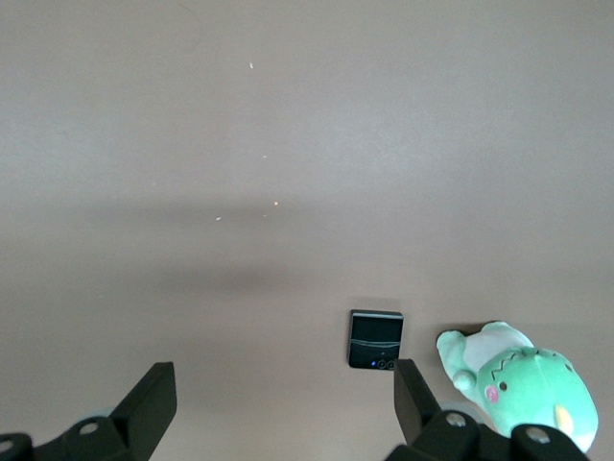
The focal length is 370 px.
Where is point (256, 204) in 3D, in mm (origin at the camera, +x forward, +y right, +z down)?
(499, -71, -37)

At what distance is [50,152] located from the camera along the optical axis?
0.49 meters

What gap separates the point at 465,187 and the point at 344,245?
17.7 centimetres

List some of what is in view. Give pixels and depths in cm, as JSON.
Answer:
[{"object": "plush toy", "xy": [533, 389], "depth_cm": 35.3}]

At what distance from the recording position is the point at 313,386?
54.1cm

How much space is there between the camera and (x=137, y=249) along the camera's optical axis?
51.2 cm

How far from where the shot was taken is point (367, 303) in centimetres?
51.9

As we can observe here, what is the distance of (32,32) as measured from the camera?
466 mm

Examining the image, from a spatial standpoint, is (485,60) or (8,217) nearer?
(485,60)

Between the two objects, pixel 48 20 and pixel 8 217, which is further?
pixel 8 217

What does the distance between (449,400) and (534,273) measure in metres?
0.22

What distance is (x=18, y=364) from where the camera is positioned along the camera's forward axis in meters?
0.54

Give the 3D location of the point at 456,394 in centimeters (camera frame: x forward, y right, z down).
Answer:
(53.9, 21.5, 23.7)

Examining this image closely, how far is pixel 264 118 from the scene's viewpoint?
0.48m

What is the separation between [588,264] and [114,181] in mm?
654

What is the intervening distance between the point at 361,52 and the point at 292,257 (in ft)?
0.92

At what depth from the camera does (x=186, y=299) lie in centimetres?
52.3

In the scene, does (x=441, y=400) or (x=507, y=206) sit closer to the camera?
(x=507, y=206)
